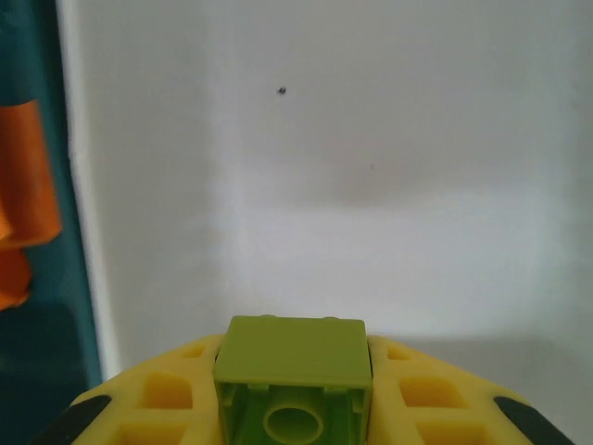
The white container at (x=324, y=139) is how far from the camera?
a. 69cm b. 15cm c. 7cm d. 32cm

b. 15cm

Find the distance between the lime green lego at (x=294, y=356) and the camera.
a. 13cm b. 7cm c. 4cm

b. 7cm

I'm wondering how far the lime green lego at (x=294, y=356) is from the point at (x=268, y=213).
a. 4cm b. 6cm c. 10cm d. 2cm

c. 10cm

Please identify which of the point at (x=372, y=240) and the point at (x=48, y=196) is nearest the camera.
a. the point at (x=48, y=196) b. the point at (x=372, y=240)

b. the point at (x=372, y=240)

Estimate the distance from the camera to the point at (x=284, y=203).
a. 16cm b. 8cm c. 4cm d. 2cm

a. 16cm

How far does the point at (x=268, y=213) lie from the point of view of this shot?
a. 16cm b. 7cm c. 24cm d. 10cm

a. 16cm

